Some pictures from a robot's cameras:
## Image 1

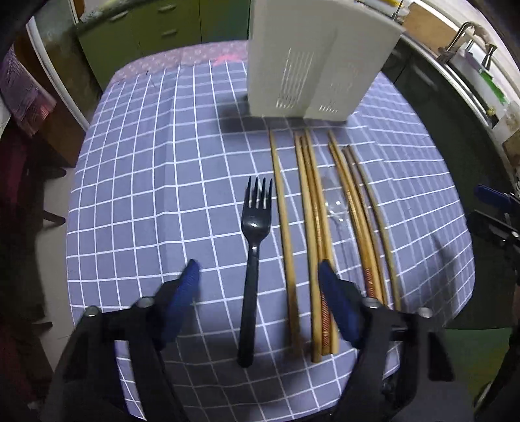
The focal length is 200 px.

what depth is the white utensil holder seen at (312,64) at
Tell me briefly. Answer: Its depth is about 0.157 m.
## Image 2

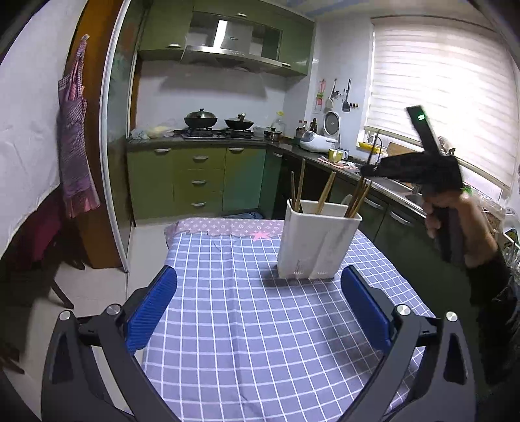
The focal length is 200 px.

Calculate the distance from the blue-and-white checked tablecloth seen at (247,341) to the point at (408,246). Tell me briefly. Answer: Approximately 0.875 m.
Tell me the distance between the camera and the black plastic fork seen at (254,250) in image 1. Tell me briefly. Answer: Looks like 0.189 m.
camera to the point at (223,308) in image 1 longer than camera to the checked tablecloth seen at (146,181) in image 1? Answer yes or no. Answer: No.
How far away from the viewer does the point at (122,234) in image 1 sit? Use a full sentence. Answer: The camera is 0.181 m from the point at (122,234) in image 1.
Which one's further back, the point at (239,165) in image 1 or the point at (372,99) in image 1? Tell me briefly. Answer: The point at (372,99) in image 1 lies farther out.
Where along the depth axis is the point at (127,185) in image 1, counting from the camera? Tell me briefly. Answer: 0.199 m, roughly.
